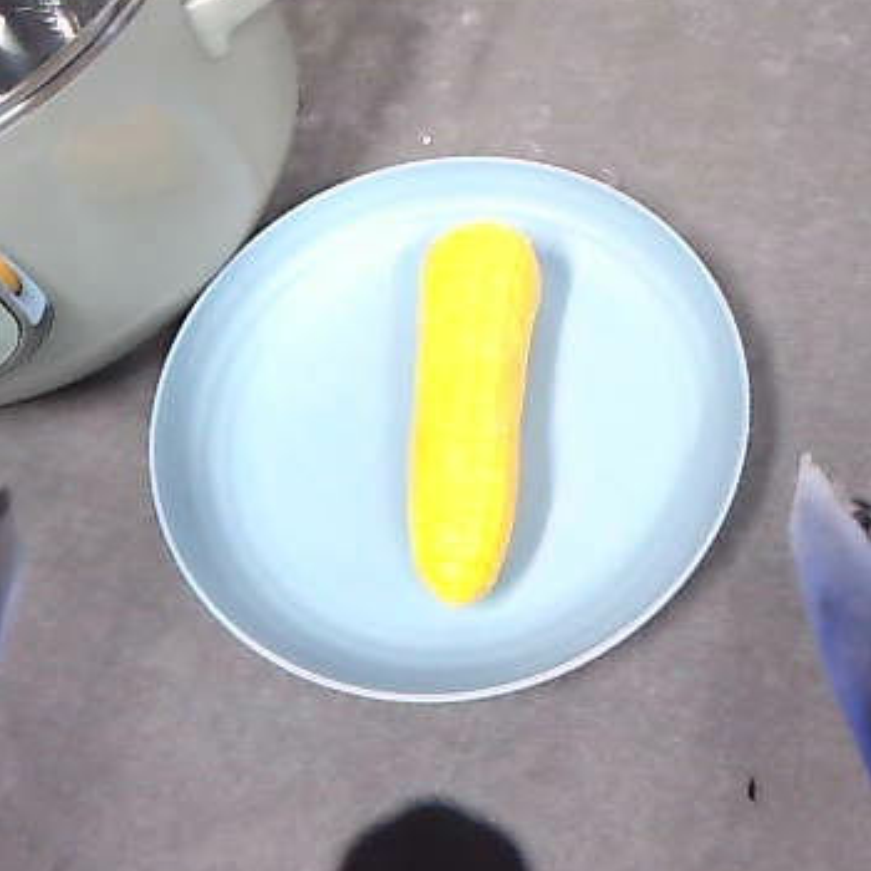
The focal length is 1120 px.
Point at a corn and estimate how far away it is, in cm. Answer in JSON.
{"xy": [481, 267], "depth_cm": 37.6}
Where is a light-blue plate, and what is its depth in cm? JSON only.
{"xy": [282, 409], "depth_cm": 40.3}
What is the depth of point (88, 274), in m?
0.37
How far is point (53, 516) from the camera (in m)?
0.40
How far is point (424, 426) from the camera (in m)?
0.35
